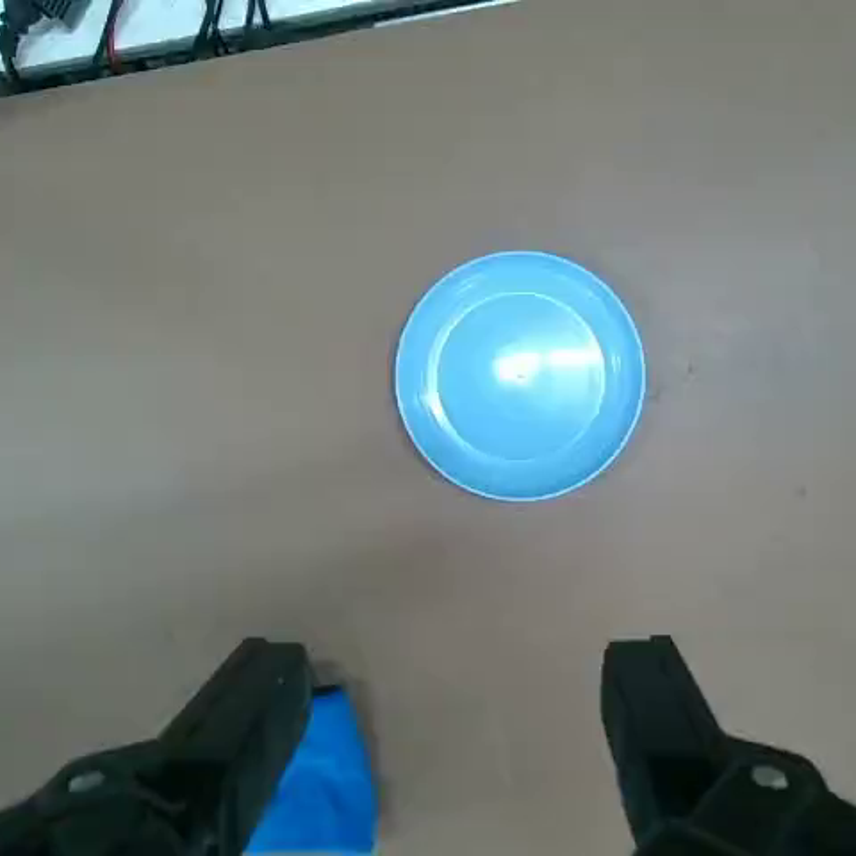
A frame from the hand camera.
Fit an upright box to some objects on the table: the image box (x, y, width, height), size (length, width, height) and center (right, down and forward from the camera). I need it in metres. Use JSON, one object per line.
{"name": "blue plate", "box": [396, 251, 250, 250], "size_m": [0.193, 0.192, 0.018], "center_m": [0.074, -0.041, 0.556]}

